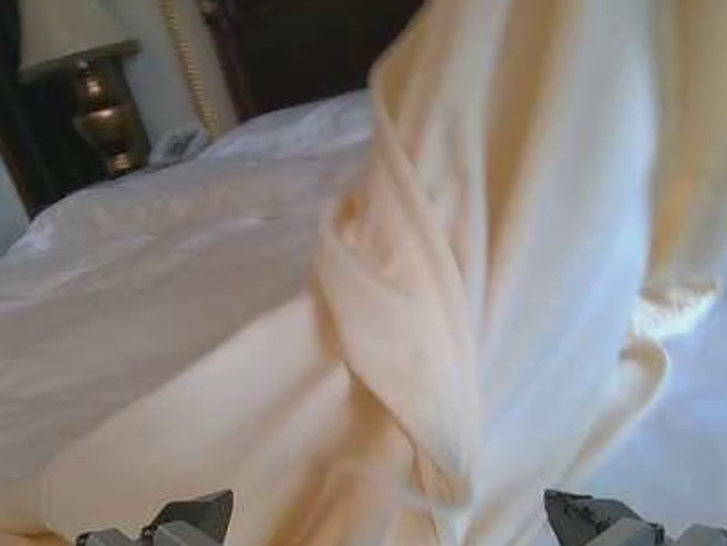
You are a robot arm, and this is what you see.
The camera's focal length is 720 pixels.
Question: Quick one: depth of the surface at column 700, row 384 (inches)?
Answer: 17.4 inches

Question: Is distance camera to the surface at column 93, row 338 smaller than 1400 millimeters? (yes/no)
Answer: yes

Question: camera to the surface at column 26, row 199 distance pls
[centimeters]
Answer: 363.5 centimeters

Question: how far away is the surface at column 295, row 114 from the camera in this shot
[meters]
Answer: 2.107 meters

